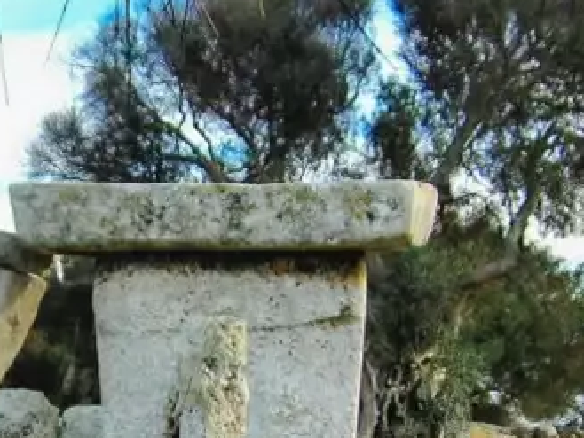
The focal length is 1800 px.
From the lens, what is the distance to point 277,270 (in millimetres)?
14414

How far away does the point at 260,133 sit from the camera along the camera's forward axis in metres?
28.2

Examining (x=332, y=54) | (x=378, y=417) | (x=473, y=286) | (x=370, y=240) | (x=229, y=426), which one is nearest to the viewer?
(x=229, y=426)

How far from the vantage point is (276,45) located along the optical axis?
28.1 m

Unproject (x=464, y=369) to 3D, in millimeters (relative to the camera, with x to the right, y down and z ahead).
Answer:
(2023, 1777, 21271)

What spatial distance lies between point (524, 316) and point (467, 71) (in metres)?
4.54

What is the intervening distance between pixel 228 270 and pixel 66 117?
48.3 feet

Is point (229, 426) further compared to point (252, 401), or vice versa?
point (252, 401)

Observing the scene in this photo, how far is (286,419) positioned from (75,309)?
1741cm

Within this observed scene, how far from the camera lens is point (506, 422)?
29.4 m

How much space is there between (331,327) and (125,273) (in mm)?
1749

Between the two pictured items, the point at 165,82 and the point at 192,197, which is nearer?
the point at 192,197

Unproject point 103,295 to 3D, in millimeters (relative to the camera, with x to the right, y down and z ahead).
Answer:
(-1536, 622, 14640)

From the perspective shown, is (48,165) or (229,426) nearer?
(229,426)

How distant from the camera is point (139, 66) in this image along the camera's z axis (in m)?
28.1

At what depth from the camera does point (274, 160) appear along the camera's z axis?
28.0 meters

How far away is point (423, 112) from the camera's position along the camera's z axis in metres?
27.0

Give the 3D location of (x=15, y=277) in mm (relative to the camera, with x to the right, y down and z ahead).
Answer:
(-2399, 505, 15495)

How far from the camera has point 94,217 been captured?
1430cm

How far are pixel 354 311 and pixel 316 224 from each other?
30.4 inches

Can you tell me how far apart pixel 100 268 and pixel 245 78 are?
44.9 feet

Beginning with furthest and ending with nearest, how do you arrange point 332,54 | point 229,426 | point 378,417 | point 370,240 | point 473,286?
point 332,54 → point 473,286 → point 378,417 → point 370,240 → point 229,426

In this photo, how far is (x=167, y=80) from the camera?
27568mm
